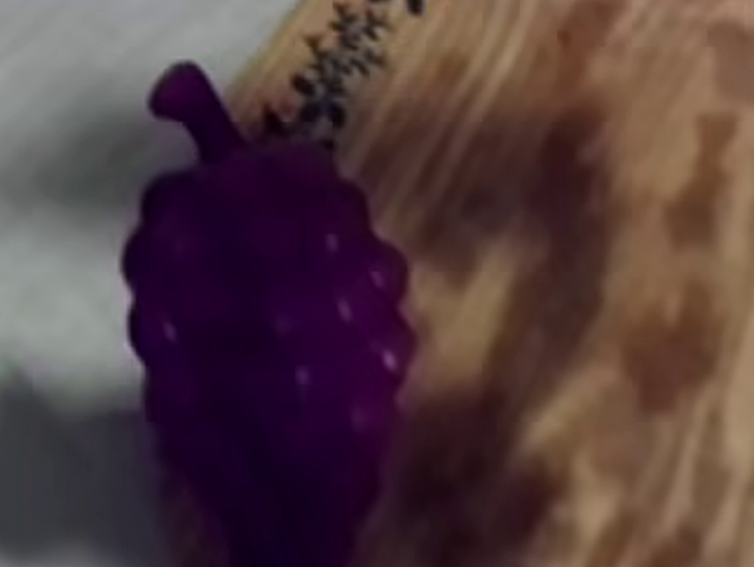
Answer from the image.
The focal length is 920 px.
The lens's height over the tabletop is 9.5 inches.
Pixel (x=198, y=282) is 2.1 inches above the tabletop.
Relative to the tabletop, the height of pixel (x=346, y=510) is 1.4 inches.
